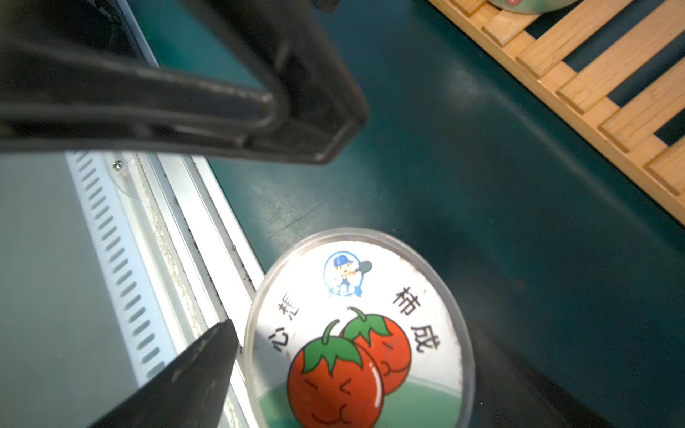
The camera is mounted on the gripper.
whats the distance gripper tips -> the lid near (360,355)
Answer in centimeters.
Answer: about 1.3 centimeters
